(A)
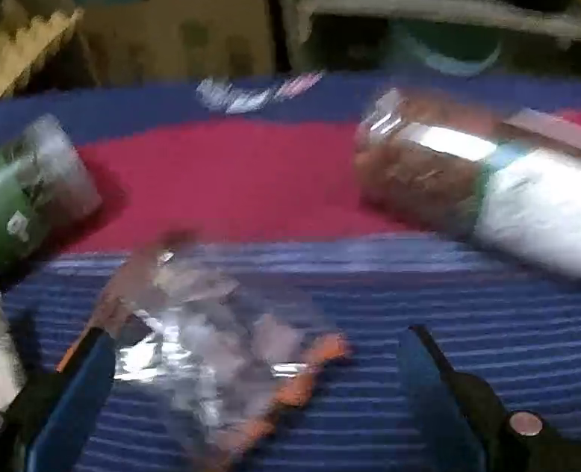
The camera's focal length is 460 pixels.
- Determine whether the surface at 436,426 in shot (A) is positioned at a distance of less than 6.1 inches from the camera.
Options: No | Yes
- Yes
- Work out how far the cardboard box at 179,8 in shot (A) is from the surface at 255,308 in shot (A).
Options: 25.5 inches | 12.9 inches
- 25.5 inches
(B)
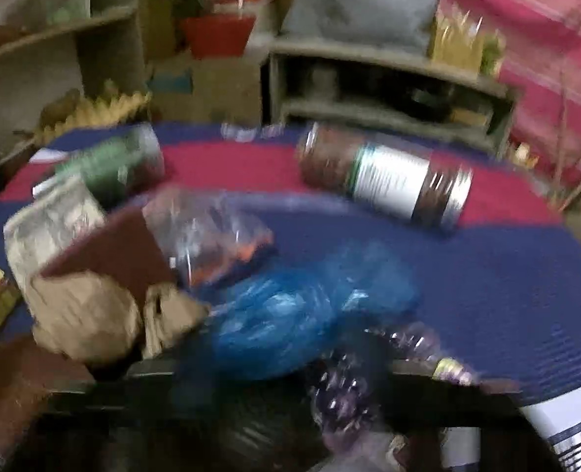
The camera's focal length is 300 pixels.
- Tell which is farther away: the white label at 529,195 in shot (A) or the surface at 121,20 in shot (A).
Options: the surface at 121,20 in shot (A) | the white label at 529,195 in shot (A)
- the surface at 121,20 in shot (A)
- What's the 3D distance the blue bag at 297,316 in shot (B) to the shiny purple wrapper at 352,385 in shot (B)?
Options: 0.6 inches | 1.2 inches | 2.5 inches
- 2.5 inches
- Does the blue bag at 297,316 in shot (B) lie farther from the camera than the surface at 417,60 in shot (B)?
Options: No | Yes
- No
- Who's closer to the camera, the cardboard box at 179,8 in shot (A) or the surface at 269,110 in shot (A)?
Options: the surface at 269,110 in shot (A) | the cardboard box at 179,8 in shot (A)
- the surface at 269,110 in shot (A)
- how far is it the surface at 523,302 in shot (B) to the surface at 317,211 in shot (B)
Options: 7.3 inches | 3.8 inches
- 7.3 inches
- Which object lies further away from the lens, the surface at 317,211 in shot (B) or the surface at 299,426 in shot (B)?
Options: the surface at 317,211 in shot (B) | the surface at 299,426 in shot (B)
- the surface at 317,211 in shot (B)
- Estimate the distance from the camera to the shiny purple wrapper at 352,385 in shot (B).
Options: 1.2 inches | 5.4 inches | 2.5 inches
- 5.4 inches
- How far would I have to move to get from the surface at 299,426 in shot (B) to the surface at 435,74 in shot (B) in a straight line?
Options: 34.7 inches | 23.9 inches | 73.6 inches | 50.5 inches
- 34.7 inches
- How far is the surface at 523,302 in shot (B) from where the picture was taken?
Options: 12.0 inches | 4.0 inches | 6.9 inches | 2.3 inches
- 6.9 inches
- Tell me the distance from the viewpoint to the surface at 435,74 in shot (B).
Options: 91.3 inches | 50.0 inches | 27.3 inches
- 27.3 inches
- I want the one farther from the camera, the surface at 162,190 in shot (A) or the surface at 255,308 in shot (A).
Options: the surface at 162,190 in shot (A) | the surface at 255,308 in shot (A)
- the surface at 162,190 in shot (A)
